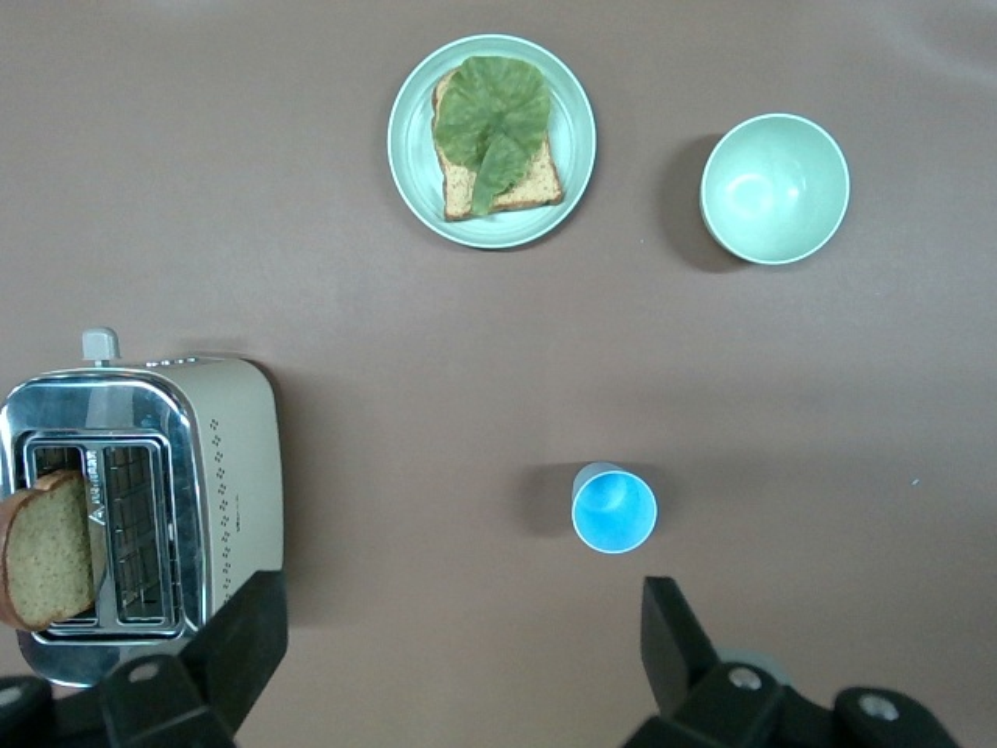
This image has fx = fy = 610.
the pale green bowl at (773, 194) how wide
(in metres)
0.131

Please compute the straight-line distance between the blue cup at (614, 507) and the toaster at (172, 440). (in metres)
0.404

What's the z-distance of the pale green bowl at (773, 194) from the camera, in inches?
23.2

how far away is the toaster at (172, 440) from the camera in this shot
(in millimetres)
447

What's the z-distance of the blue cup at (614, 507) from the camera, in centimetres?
61.2

